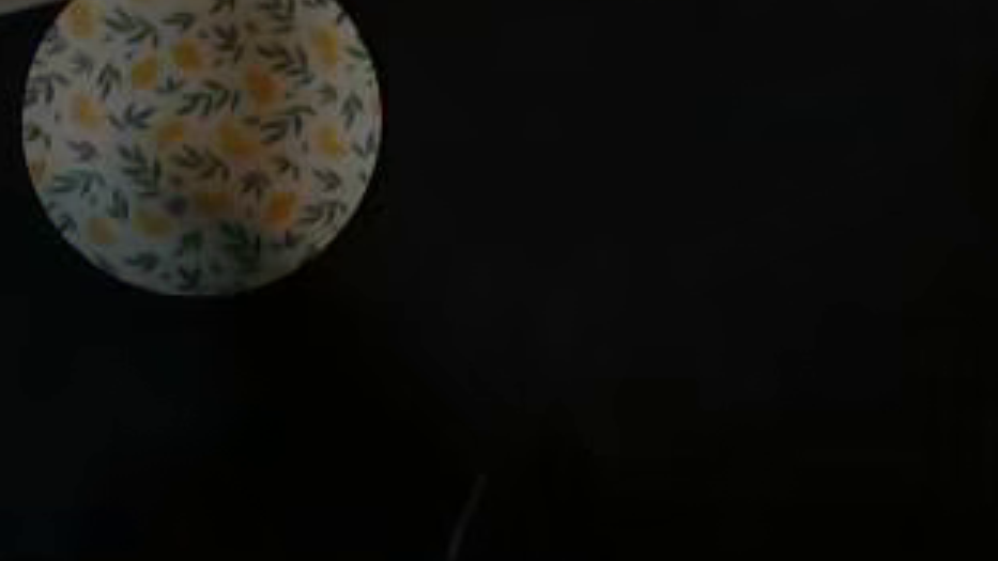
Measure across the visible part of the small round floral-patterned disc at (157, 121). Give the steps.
True size ≈ 19.0 cm
Edge pixels: (24, 121), (380, 121)
Size in the image = 380 − 24 = 356 px
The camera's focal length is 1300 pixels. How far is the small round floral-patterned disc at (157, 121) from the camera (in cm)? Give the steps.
Depth = focal length × true size / size in the image = 1300 × 19.0 / 356 = 69.4 cm
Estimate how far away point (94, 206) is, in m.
0.69
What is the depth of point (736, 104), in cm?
71.1
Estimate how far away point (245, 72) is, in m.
0.70
